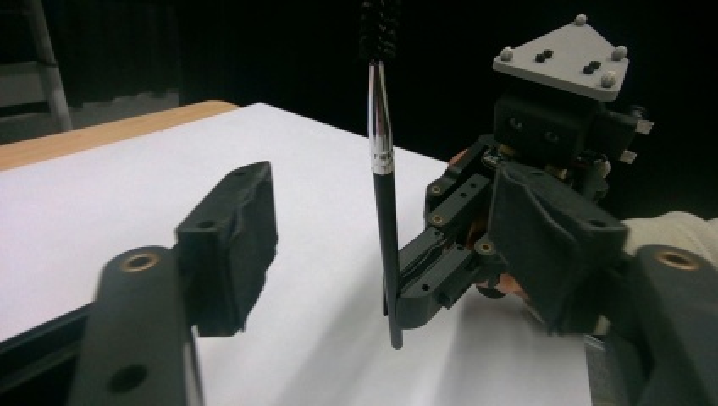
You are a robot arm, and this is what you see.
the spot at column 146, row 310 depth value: 6.1 cm.
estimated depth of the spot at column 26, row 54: 150.7 cm.
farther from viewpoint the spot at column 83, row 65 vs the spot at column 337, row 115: The spot at column 83, row 65.
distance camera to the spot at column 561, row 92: 16.8 cm.
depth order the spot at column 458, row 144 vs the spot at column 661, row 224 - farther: The spot at column 458, row 144.
